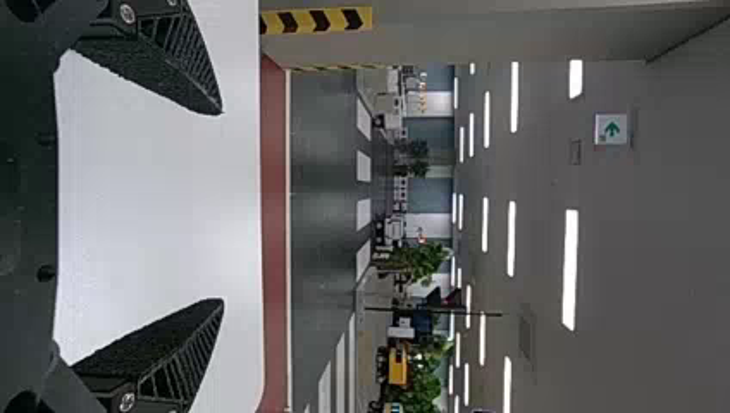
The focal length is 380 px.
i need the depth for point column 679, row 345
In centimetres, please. 234.0 centimetres
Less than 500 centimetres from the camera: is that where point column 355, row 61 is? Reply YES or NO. YES
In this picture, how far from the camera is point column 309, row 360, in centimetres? 373.5 centimetres
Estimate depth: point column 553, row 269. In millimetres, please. 4460 millimetres
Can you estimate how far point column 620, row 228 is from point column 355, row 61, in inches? 97.9 inches
